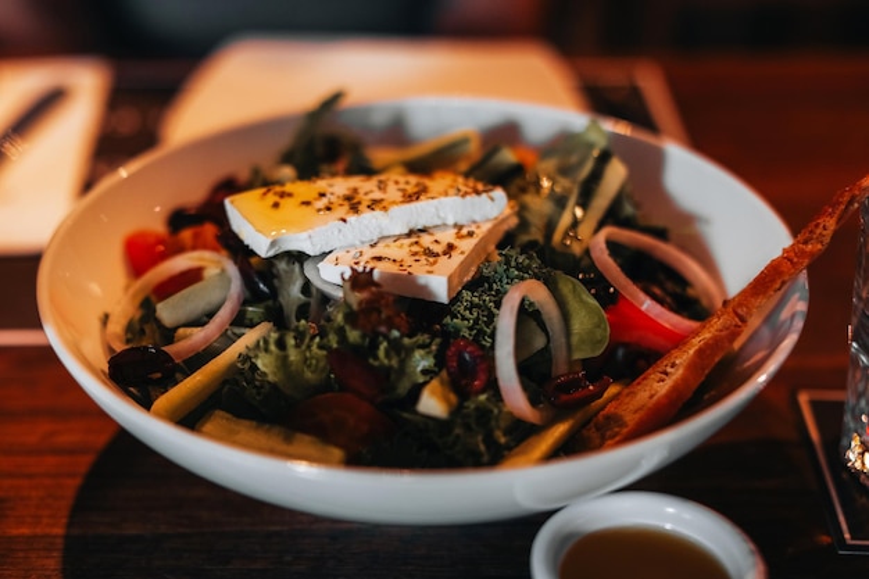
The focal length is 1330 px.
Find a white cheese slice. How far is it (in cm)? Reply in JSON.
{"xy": [356, 208], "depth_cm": 42.9}
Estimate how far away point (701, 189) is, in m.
0.484
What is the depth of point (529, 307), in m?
0.406
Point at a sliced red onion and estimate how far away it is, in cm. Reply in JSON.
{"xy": [510, 347], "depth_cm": 38.7}
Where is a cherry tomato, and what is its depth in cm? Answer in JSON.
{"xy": [342, 421], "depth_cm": 37.7}
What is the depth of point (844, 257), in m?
0.519
